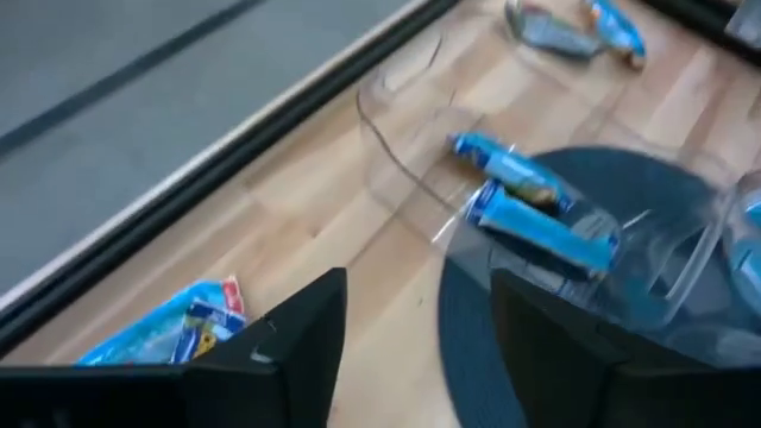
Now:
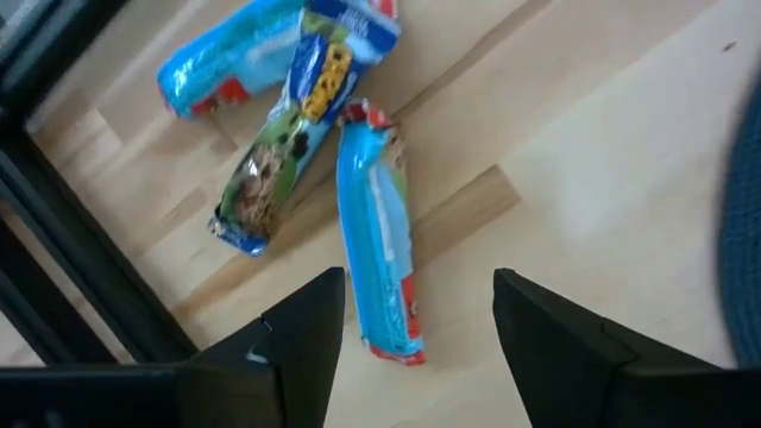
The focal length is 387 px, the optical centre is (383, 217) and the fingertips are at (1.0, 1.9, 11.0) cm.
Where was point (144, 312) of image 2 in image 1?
out of view
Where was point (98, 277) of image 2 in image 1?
out of view
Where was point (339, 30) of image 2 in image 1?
[208, 324]
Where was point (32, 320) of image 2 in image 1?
out of view
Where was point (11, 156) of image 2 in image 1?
out of view
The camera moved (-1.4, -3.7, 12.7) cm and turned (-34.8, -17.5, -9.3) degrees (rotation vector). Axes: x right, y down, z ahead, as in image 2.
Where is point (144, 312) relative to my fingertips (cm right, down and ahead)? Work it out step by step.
In image 1: out of view, so can't triangulate
Depth ≈ 22.1 cm
Right of the camera ≈ -13.9 cm
Down from the camera ≈ 5.5 cm
From the fingertips = (right, down, depth) − fingertips = (-13.9, 5.5, 22.1) − (1.0, 1.9, 11.0) = (-14.9, 3.6, 11.1) cm
Between the fingers? no
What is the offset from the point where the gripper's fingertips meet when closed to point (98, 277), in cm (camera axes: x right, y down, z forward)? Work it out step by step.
In image 1: out of view, so can't triangulate
Depth ≈ 21.7 cm
Right of the camera ≈ -16.3 cm
Down from the camera ≈ 3.4 cm
From the fingertips = (right, down, depth) − fingertips = (-16.3, 3.4, 21.7) − (1.0, 1.9, 11.0) = (-17.3, 1.5, 10.7) cm
Between the fingers? no
